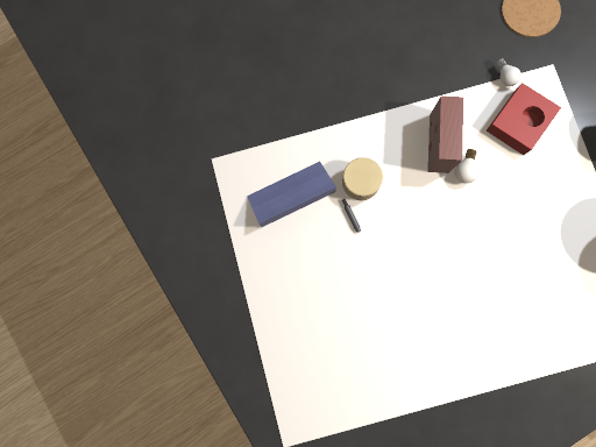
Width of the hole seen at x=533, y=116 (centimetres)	3.0 centimetres
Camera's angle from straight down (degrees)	10°
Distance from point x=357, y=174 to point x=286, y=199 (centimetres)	10.4 centimetres
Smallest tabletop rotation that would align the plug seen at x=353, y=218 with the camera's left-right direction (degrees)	65°
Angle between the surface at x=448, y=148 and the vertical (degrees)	90°
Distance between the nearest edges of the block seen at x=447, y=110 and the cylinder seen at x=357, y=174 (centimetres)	6.9 centimetres
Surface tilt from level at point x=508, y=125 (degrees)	1°
